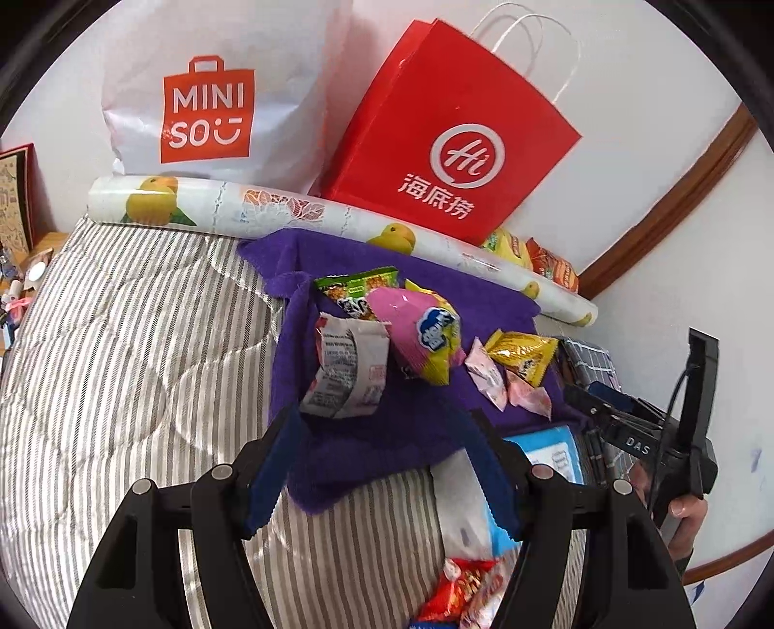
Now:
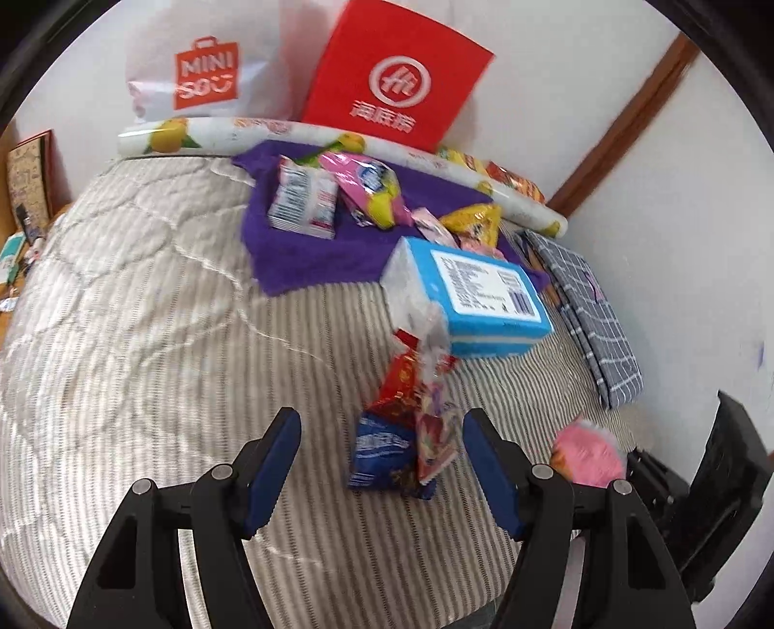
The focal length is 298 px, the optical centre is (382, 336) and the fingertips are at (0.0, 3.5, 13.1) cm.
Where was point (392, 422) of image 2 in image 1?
[437, 622]
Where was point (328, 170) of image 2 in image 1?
[379, 318]
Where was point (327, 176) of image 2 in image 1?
[378, 331]
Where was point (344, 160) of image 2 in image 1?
[400, 303]
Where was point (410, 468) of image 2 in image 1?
out of view
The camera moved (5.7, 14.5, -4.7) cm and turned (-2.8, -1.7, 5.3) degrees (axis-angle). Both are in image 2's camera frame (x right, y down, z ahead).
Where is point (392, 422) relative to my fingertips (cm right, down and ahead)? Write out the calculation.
Match in image 1: (437, 622)
Lens distortion: too large to triangulate
Estimated depth ≈ 19.4 cm
Right of the camera ≈ 0.7 cm
Down from the camera ≈ 5.8 cm
From the fingertips = (right, down, depth) − fingertips = (0.7, 5.8, 19.4) − (0.0, 3.5, 13.1) = (0.7, 2.3, 6.3) cm
Would the fingertips close on that exact spot? no
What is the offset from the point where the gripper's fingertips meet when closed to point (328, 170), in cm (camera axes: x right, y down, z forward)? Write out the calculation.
Match in image 1: (379, 318)
Lens distortion: too large to triangulate
Estimated depth ≈ 26.9 cm
Right of the camera ≈ -5.6 cm
Down from the camera ≈ -17.1 cm
From the fingertips = (right, down, depth) − fingertips = (-5.6, -17.1, 26.9) − (0.0, 3.5, 13.1) = (-5.6, -20.6, 13.8) cm
Would the fingertips close on that exact spot? no
